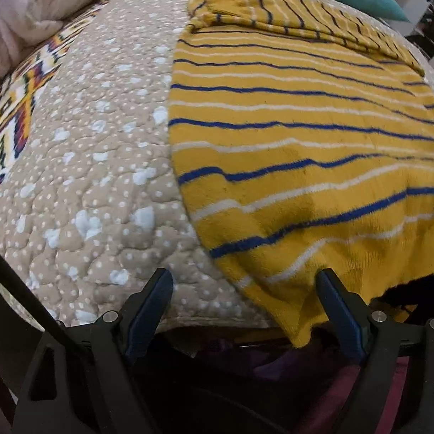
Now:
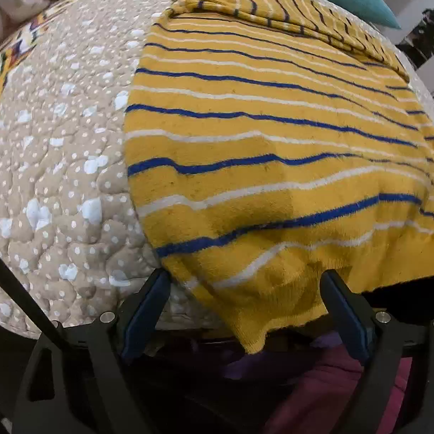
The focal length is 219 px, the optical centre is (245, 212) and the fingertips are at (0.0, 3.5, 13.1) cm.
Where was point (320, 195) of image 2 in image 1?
[354, 193]
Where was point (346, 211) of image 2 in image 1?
[378, 206]
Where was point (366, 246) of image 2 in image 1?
[398, 238]
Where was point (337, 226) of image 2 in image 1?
[371, 220]
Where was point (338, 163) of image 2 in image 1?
[368, 163]
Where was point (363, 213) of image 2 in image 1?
[393, 207]
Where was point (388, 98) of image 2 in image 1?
[406, 95]
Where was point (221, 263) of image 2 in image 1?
[271, 260]
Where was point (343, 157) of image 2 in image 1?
[371, 157]
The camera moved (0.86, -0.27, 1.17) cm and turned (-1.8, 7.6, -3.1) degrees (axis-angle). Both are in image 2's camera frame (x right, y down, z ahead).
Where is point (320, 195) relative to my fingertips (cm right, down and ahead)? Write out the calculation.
In image 1: (354, 193)
Lens distortion: too large to triangulate
Depth by eye ≈ 11.4 cm
Right of the camera ≈ 4.1 cm
Down from the camera ≈ -0.9 cm
Offset = (right, down, depth) - fingertips = (4.1, -0.9, 11.4) - (0.0, 3.5, 13.1) = (4.1, -4.4, -1.7) cm
Between the fingers? no
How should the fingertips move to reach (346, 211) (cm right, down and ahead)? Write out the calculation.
In image 1: (378, 206)
Lens distortion: too large to triangulate
Depth by eye ≈ 11.2 cm
Right of the camera ≈ 5.5 cm
Down from the camera ≈ -0.1 cm
Offset = (right, down, depth) - fingertips = (5.5, -0.1, 11.2) - (0.0, 3.5, 13.1) = (5.5, -3.6, -1.9) cm
Between the fingers? no
